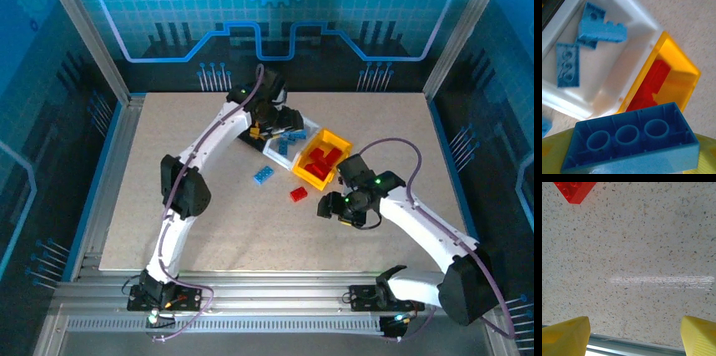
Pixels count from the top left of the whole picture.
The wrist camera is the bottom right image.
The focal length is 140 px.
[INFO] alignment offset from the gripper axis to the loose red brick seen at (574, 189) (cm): left 6.6, then up 8.4
